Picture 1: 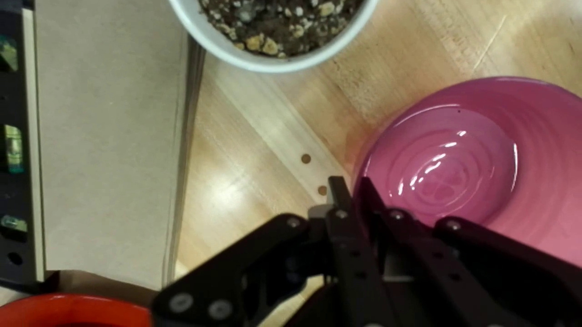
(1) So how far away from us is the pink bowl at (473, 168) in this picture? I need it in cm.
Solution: ~18.1 centimeters
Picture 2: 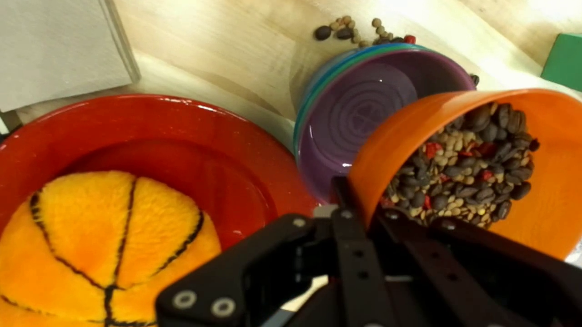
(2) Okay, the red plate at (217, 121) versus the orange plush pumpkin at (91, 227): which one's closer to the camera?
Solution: The orange plush pumpkin
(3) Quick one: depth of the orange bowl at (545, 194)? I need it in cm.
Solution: ~18.7 centimeters
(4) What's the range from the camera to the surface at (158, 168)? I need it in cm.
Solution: ~25.3 centimeters
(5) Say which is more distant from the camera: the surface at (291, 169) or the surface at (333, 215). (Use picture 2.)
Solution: The surface at (291, 169)
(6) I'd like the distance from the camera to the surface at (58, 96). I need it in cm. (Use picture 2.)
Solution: ~20.9 centimeters
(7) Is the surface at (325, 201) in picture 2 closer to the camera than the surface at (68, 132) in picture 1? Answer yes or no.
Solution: No
